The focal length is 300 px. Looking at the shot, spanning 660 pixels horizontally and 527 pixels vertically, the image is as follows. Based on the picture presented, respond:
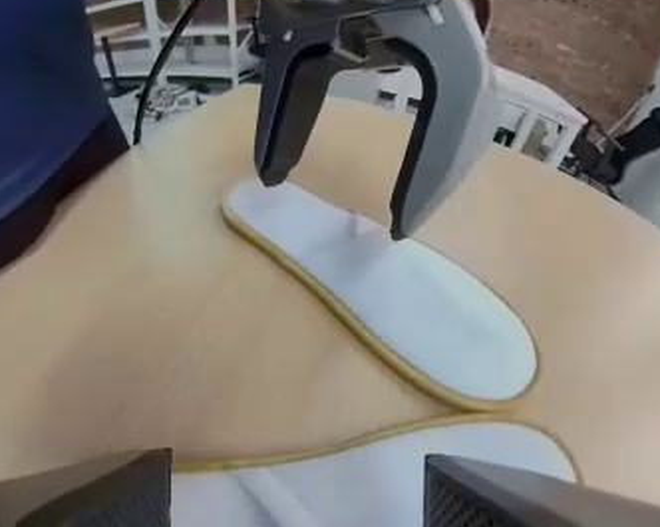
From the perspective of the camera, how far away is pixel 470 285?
20.9 cm

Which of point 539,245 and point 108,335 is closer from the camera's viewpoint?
point 108,335

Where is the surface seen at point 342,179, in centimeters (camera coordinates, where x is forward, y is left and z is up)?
(29.9, -1.3, 8.4)

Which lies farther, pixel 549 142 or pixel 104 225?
pixel 549 142

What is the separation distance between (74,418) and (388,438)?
17.0 cm

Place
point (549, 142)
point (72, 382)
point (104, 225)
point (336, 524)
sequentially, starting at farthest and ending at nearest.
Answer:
point (549, 142) > point (104, 225) > point (72, 382) > point (336, 524)

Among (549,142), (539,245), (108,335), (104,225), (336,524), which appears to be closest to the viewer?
(336,524)

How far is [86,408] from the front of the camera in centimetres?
11.9

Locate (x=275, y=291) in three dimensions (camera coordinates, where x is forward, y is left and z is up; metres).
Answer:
(0.191, 0.036, -0.018)

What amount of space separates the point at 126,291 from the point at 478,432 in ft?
0.770

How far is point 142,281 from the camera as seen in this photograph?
183 mm

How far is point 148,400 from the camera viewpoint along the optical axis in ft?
0.424

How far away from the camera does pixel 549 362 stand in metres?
0.180

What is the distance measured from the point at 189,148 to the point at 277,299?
244mm

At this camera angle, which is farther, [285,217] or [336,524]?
[285,217]

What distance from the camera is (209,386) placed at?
0.462 feet

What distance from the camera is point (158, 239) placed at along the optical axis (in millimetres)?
213

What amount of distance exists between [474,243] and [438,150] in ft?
0.540

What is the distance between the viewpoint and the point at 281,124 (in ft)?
0.536

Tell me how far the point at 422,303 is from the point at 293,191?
14.3cm

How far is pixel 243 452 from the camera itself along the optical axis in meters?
0.119

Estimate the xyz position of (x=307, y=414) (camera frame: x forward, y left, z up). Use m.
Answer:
(0.138, 0.011, -0.076)

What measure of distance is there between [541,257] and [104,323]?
367 mm
